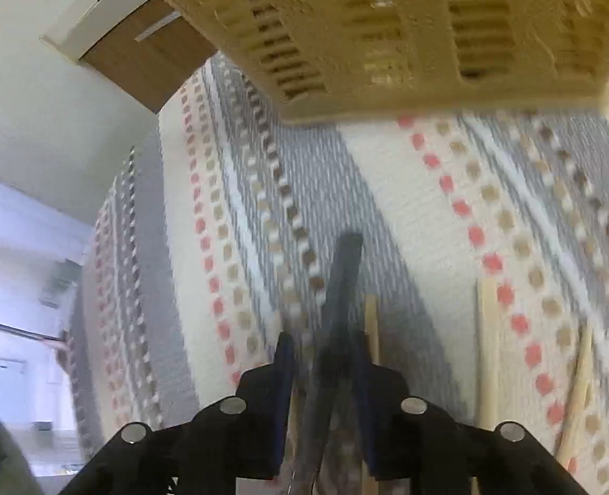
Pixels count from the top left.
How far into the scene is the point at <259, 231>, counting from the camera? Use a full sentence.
Along the camera's viewing axis, the point at <259, 231> is 0.184 metres out.
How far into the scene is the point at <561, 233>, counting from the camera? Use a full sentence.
Along the camera's viewing axis, the point at <561, 233> is 0.111 metres out.
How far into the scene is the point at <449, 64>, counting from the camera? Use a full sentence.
Along the camera's viewing axis, the point at <449, 64> is 0.117 metres out.
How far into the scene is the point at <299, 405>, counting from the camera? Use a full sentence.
Along the camera's viewing axis, the point at <299, 405> is 0.142 metres out.
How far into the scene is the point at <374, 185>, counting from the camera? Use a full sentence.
Along the camera's viewing axis, the point at <374, 185> is 0.160 metres out.
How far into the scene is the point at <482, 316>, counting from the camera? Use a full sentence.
Along the camera's viewing axis, the point at <482, 316> is 0.119 metres out.
